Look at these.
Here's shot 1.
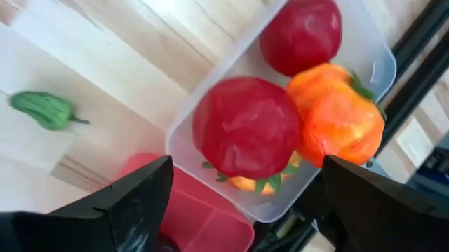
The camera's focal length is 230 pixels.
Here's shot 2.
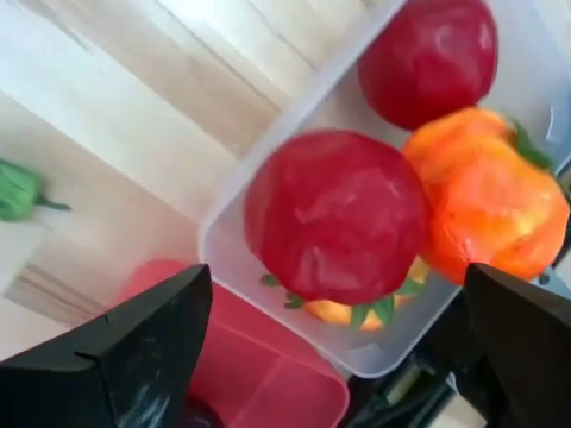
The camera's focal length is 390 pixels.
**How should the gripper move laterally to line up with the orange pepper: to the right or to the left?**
right

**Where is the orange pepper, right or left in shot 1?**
right

